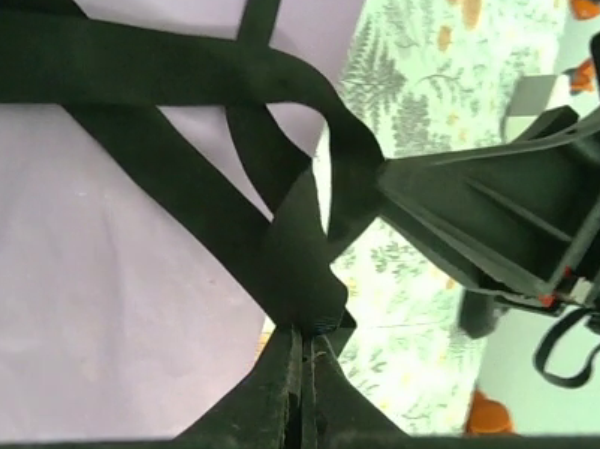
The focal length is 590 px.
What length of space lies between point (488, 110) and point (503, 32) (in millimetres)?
71

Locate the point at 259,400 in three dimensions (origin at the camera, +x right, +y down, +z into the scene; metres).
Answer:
(-0.007, 0.029, 0.093)

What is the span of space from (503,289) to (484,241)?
40 mm

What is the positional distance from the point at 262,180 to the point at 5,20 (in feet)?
0.373

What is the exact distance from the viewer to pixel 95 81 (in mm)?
183

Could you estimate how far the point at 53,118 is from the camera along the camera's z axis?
178 mm

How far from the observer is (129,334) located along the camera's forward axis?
20.2cm

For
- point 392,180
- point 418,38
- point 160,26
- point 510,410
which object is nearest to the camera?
point 160,26

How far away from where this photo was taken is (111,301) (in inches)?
7.64

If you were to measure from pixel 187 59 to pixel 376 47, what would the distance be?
0.640 feet

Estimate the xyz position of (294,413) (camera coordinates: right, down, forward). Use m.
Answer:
(-0.001, 0.029, 0.089)

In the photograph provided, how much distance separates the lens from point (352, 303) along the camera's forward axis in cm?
40.8

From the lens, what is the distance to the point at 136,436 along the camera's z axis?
0.676 ft

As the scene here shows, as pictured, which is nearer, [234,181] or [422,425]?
[234,181]

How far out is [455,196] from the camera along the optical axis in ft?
0.757

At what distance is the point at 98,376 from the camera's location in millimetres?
190

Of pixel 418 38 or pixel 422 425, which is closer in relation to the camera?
pixel 418 38
